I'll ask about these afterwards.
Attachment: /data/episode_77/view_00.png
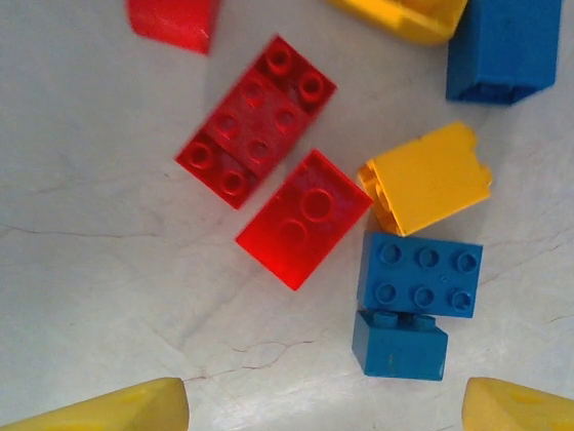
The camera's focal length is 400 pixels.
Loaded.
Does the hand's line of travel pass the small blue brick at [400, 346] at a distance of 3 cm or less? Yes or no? no
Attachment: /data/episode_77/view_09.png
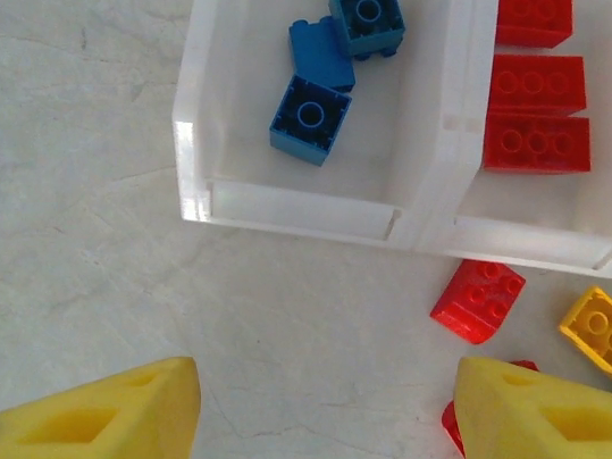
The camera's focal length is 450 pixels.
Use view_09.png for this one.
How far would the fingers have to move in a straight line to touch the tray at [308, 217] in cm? 13.4 cm
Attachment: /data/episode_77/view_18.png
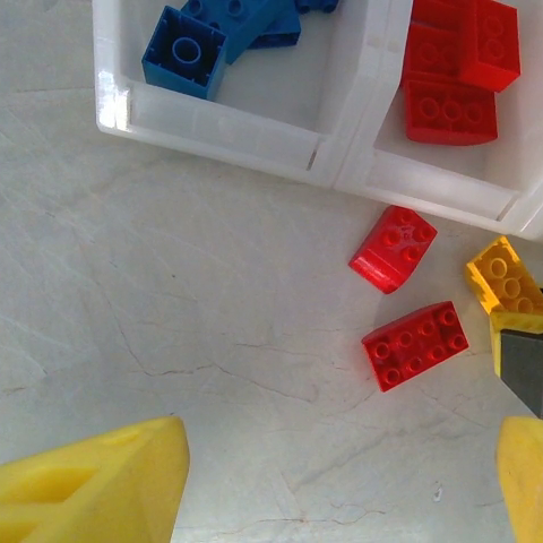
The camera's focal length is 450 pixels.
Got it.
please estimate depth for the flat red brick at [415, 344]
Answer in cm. 26.4 cm
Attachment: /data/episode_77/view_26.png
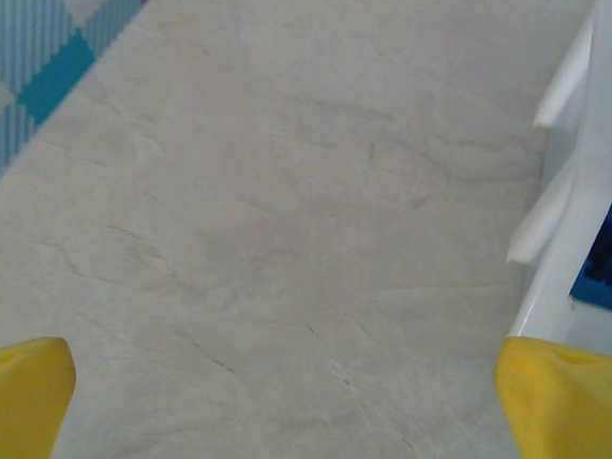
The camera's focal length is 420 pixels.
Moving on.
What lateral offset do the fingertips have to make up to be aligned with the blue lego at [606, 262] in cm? 12.1 cm right
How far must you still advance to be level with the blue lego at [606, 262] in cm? 6.2 cm
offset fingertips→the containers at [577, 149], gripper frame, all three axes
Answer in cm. 10.0 cm right; 2.7 cm up; 6.6 cm forward
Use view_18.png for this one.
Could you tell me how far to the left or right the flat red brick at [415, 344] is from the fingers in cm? 4.5 cm right
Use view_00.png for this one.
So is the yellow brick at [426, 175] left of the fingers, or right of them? right
